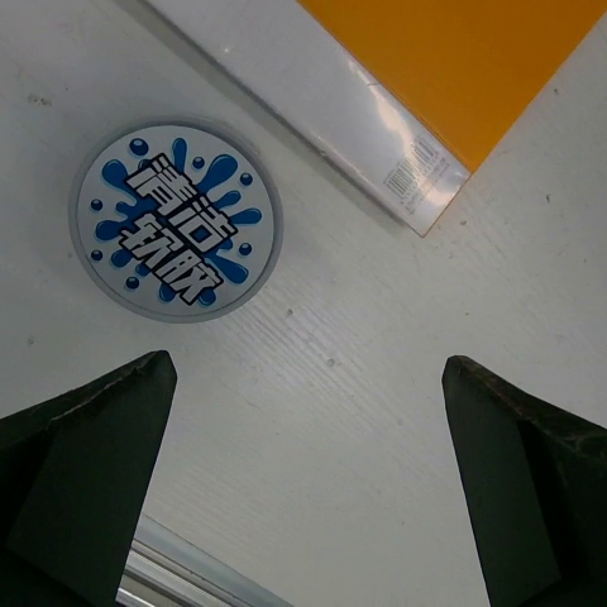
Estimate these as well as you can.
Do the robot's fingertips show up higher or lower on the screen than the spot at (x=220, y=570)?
Higher.
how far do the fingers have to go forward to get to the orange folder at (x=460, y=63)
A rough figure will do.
13 centimeters.
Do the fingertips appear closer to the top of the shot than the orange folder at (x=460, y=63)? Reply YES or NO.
NO.
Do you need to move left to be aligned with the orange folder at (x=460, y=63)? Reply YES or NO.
NO.
